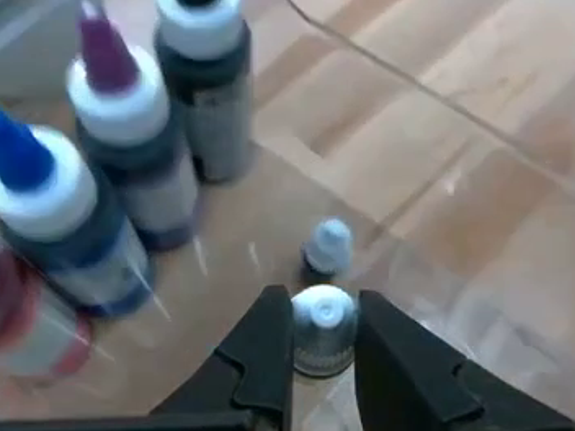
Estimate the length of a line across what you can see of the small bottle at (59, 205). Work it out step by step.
Actual size ≈ 3.1 cm
Endpoints: (13, 249), (93, 174)
Size in the image = √((93 - 13)² + (249 - 174)²) = 110 px
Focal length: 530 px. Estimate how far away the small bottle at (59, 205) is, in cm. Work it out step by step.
Depth = focal length · actual size / size in the image = 530 · 3.1 / 110 = 14.9 cm
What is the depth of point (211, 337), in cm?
22.5
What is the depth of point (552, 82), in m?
0.291
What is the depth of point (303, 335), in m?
0.097
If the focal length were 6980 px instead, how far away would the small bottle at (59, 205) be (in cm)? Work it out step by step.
Depth = focal length · actual size / size in the image = 6980 · 3.1 / 110 = 196.7 cm
